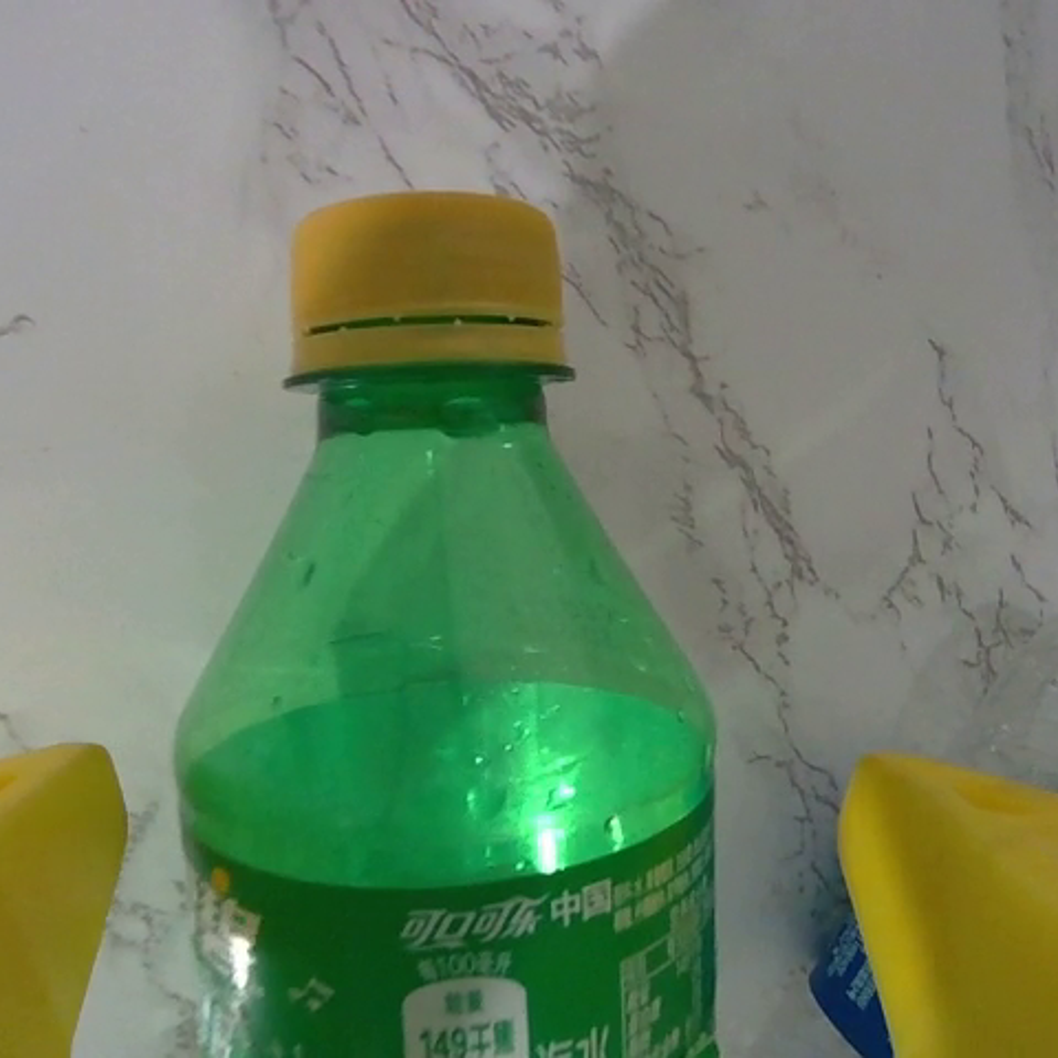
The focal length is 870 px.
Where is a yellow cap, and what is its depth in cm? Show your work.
Pixel: (415, 276)
Endpoints: (291, 285), (560, 280)
Span in pixels = √((560 - 291)² + (285 - 280)²) = 269 px
Real span ≈ 2.8 cm
Distance = focal length · real span / span in pixels = 870 · 2.8 / 269 = 9.1 cm
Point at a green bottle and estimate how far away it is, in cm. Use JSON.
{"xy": [444, 732], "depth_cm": 7.8}
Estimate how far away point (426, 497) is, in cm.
8.9
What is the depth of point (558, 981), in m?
0.08
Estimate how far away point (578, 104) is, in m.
0.14
